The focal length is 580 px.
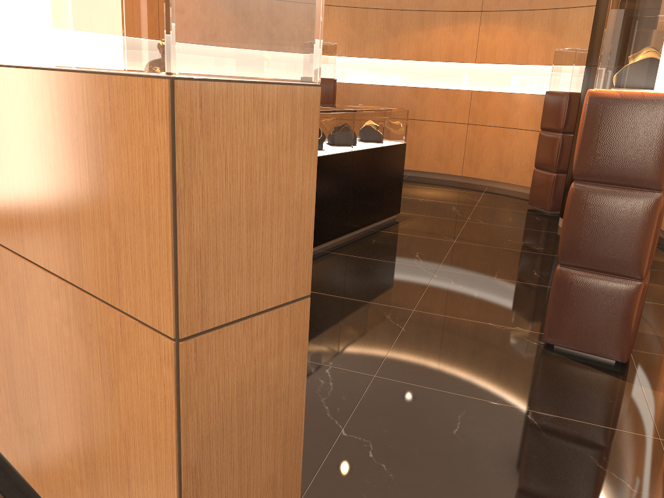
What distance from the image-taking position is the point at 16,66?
1.44 metres

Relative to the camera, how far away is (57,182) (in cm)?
139

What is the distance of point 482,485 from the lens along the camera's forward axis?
2216 mm

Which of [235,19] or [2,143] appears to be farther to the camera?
[2,143]

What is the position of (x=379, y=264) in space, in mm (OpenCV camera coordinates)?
(401, 134, 4841)

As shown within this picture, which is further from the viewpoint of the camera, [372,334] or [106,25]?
[372,334]

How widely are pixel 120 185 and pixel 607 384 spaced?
2.79m

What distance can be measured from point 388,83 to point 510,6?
83.5 inches

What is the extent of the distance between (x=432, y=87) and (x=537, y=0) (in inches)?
76.4

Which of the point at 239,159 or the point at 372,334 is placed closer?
the point at 239,159

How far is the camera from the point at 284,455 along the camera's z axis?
1.53m

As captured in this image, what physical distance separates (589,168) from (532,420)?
4.52ft

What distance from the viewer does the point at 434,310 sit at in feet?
12.8

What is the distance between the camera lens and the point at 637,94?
291cm

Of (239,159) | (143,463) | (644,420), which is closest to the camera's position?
(239,159)

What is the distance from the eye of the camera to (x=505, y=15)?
8.46 metres

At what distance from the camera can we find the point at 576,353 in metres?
3.40

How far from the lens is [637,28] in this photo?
2.88 meters

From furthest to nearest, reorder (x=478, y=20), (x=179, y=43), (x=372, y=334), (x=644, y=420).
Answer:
(x=478, y=20), (x=372, y=334), (x=644, y=420), (x=179, y=43)

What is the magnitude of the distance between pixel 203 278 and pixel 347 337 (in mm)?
2322

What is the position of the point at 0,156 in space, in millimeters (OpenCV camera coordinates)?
(-917, -256, 1592)

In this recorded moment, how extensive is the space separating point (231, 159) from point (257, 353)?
0.47 meters

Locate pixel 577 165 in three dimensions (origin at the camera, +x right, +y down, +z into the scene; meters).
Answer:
(1.34, -0.45, 3.13)
